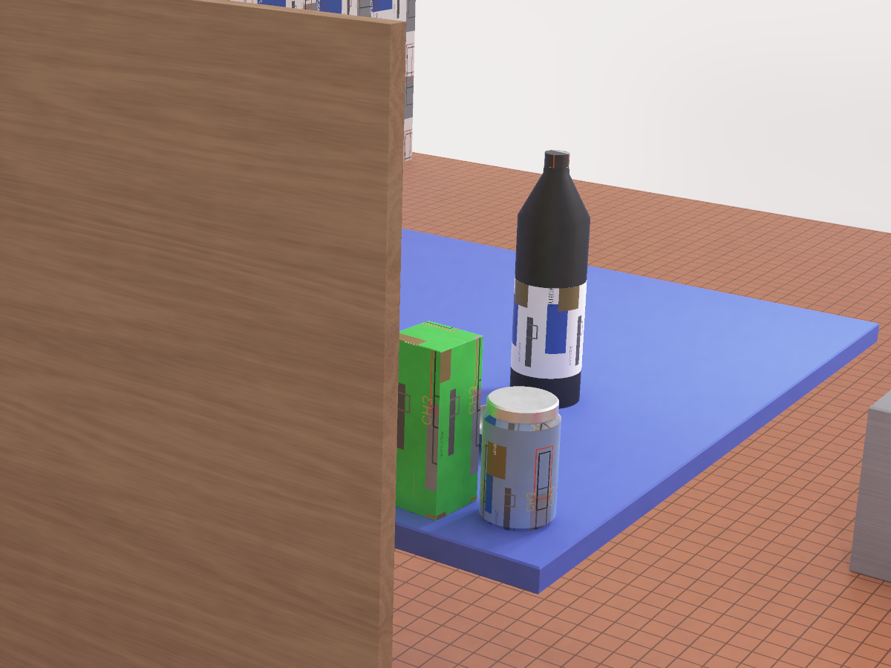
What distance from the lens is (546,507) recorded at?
165.4cm

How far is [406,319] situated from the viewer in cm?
231.3

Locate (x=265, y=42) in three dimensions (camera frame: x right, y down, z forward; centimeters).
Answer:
(-13.8, -22.3, 124.0)

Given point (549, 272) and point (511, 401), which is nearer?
point (511, 401)

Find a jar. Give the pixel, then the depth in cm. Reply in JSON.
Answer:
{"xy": [520, 458], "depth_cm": 162.6}

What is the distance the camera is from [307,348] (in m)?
1.29

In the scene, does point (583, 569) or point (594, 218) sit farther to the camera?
point (594, 218)

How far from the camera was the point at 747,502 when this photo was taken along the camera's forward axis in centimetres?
378.2

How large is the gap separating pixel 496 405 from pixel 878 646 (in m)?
1.80

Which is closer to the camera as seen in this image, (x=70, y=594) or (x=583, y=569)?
(x=70, y=594)

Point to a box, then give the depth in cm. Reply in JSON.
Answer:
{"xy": [438, 418], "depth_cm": 163.8}

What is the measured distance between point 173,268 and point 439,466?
1.379ft

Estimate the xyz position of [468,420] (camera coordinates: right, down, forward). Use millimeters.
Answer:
(24, 90, 1681)

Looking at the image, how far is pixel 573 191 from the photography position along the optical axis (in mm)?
1934

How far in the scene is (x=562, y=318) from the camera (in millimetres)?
1955

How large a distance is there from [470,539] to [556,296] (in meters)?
0.41

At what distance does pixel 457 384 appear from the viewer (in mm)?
1651

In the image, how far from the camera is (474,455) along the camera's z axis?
170.4 centimetres

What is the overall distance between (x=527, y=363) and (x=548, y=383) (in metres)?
0.04
